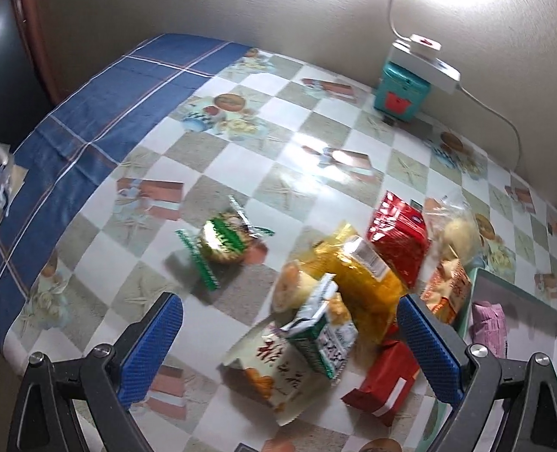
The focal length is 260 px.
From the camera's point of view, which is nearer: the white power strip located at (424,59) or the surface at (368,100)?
The white power strip located at (424,59)
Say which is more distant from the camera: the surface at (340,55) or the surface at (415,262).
The surface at (340,55)
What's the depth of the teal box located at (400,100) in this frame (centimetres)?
36.2 centimetres
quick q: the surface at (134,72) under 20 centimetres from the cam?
No
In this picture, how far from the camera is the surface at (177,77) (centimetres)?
39.4 centimetres
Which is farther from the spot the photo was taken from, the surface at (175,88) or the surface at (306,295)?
The surface at (175,88)
